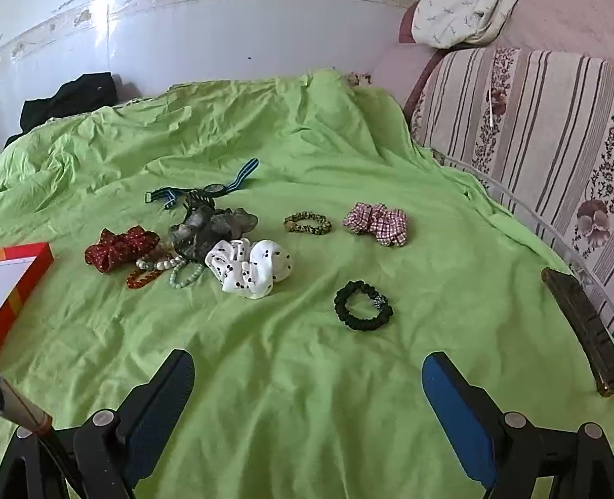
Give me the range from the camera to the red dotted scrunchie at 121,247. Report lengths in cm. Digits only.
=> 33.1
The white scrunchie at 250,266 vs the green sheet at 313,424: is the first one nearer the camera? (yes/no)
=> no
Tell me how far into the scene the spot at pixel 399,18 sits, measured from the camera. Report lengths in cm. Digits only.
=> 79.0
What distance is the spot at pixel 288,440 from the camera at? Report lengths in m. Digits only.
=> 0.170
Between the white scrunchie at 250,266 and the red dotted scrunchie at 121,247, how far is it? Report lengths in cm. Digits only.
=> 18.0
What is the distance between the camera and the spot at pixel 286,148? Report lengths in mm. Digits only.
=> 585
